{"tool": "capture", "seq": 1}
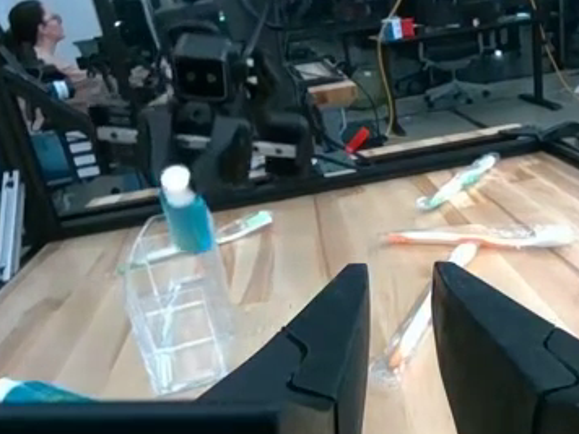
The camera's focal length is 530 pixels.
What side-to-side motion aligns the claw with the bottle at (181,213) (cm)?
13.5 cm left
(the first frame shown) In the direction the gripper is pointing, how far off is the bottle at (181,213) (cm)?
around 24.4 cm
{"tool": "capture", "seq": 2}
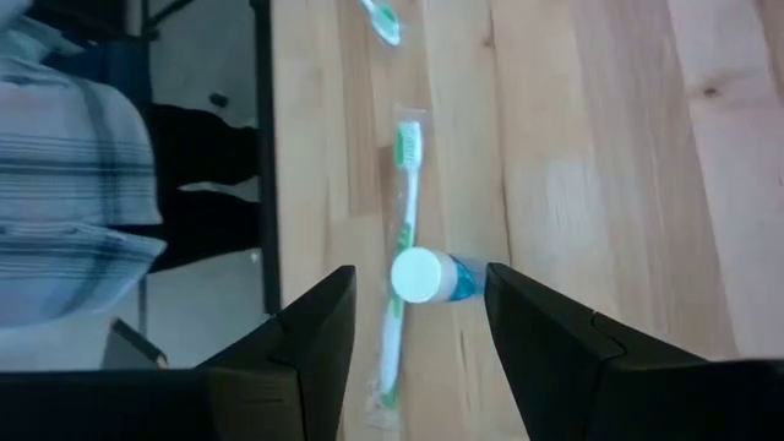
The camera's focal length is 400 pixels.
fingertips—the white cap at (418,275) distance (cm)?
around 5.3 cm
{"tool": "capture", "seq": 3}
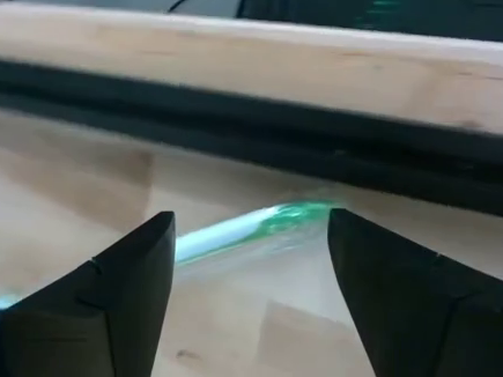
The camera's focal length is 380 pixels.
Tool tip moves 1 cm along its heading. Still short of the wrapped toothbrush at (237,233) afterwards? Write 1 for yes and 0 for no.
1
